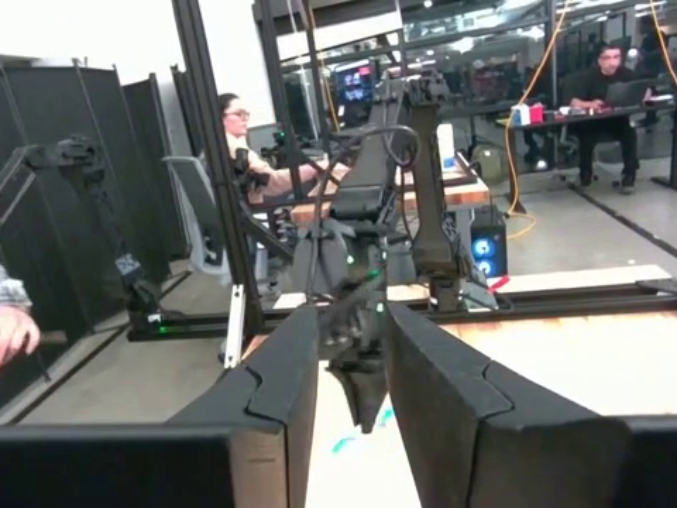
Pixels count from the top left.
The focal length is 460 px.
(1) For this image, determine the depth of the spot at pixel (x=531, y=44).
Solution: It's 412.4 cm away.
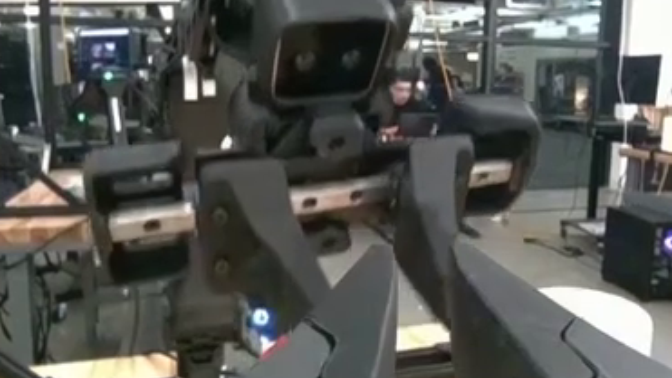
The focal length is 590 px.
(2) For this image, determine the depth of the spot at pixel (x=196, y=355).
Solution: It's 69.7 cm away.
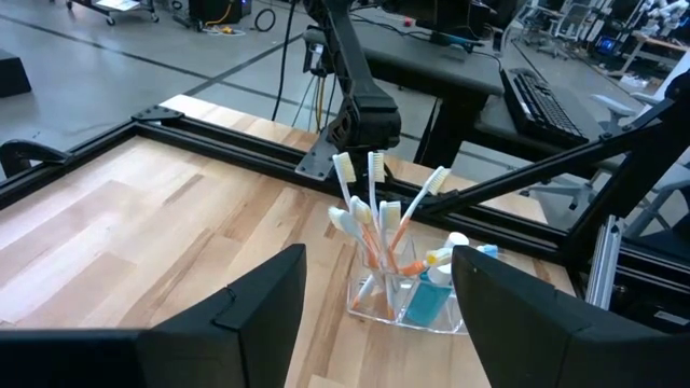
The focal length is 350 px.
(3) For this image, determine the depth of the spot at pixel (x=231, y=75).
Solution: It's 299.7 cm away.
